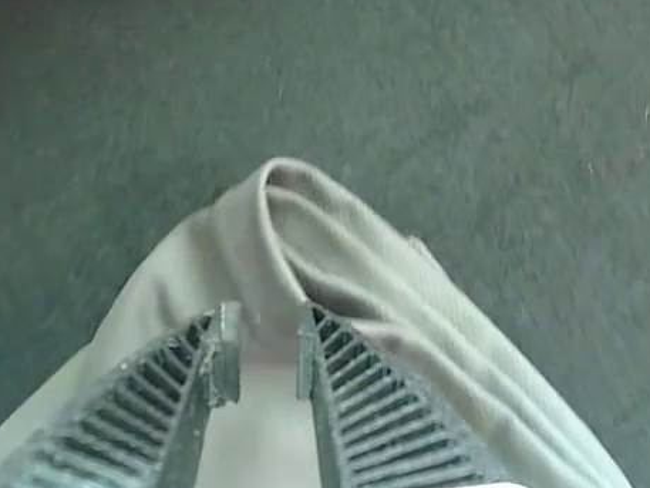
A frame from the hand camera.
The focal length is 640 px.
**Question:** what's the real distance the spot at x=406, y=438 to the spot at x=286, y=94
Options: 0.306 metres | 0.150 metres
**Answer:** 0.150 metres

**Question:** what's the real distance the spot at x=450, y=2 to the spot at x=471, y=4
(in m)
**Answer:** 0.008 metres

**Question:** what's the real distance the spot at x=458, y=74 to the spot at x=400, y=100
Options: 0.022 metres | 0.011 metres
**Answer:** 0.022 metres

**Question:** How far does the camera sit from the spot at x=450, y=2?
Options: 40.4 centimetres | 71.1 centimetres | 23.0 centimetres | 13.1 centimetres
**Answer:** 23.0 centimetres

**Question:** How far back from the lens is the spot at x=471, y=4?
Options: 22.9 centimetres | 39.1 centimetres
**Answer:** 22.9 centimetres

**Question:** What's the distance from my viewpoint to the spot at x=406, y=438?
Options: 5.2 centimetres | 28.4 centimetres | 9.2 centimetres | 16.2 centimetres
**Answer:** 9.2 centimetres

